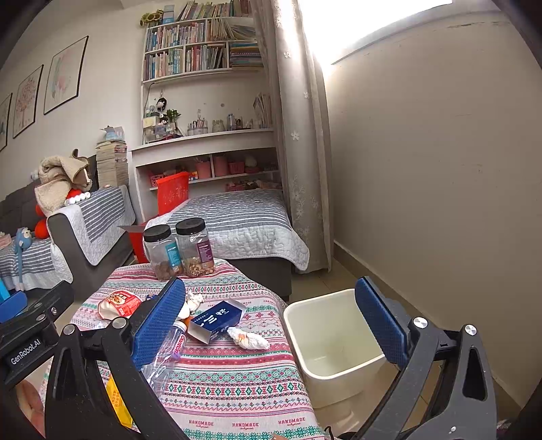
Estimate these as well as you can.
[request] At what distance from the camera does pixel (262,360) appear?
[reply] Roughly 33.1 centimeters
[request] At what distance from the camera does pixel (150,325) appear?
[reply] Roughly 6.9 centimeters
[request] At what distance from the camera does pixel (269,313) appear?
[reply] Roughly 45.3 centimeters
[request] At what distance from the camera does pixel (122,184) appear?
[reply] Roughly 121.3 centimeters
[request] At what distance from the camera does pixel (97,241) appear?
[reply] Roughly 82.1 centimeters
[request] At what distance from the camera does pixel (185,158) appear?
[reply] Roughly 140.6 centimeters
